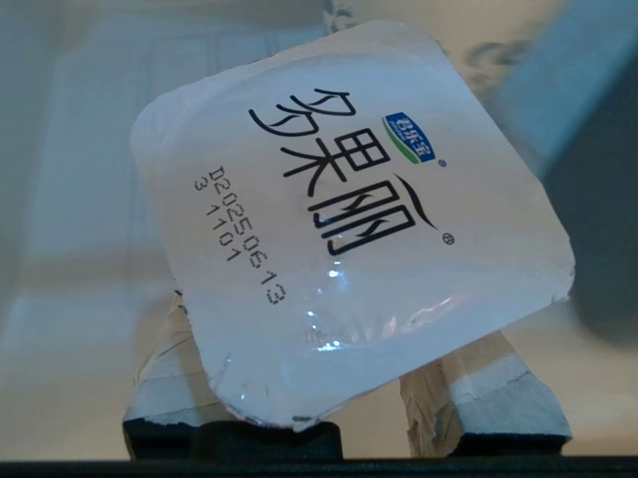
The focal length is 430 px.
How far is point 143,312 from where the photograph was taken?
0.144 m

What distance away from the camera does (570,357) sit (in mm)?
151

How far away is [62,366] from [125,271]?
0.121ft

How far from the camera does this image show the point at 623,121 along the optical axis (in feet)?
0.389

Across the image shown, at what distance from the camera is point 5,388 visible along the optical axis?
12.9 centimetres

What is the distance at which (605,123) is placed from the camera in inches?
4.93

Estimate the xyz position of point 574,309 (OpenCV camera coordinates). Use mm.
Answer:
(84, 23, 150)

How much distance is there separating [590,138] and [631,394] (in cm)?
8.5

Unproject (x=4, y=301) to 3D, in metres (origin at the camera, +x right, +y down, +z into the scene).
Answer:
(-0.107, 0.021, 0.137)

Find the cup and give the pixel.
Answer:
[345, 219]

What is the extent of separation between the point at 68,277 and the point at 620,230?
172 mm

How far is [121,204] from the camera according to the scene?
0.160 m

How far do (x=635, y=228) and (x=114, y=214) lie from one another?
0.163 metres

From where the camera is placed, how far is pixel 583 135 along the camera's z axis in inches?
5.34

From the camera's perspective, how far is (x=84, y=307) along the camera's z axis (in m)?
0.142
